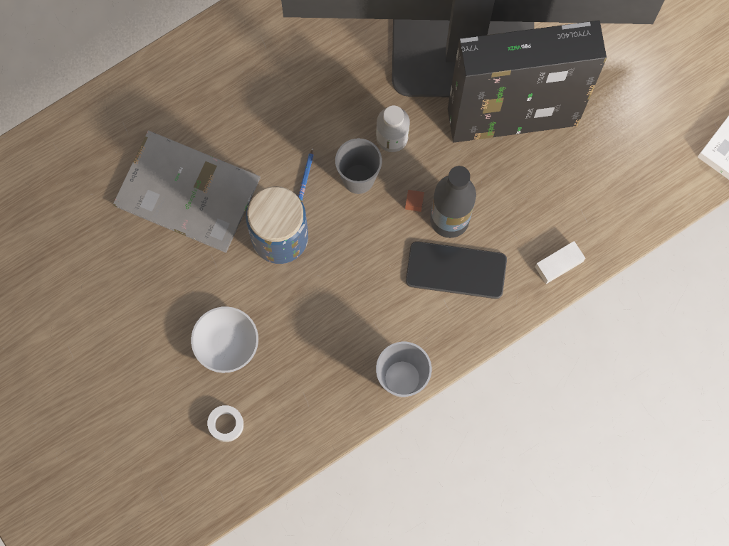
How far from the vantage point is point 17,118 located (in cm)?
322.8

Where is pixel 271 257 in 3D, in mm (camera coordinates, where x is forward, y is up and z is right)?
(2374, 23, -138)

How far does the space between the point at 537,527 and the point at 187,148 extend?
108.8cm

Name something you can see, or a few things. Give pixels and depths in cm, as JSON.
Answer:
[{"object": "block", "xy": [414, 200], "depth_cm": 241.2}, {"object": "book", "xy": [186, 191], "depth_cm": 242.8}]

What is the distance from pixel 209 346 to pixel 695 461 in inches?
44.91

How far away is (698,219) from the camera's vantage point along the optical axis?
244.3 cm

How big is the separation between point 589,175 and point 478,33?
0.929 feet

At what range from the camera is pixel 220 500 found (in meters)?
2.336

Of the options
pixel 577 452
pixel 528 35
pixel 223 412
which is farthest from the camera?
pixel 577 452

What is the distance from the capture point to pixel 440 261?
2409mm

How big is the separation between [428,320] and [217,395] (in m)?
0.333

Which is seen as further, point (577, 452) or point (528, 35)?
point (577, 452)

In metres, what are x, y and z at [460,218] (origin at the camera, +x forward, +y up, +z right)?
(2.318, 0.079, 0.140)

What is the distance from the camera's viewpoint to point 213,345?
2.383 m

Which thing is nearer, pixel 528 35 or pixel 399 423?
pixel 528 35

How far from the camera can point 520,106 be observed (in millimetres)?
2331

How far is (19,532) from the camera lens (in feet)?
7.626

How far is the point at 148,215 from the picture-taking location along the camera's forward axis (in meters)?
2.420
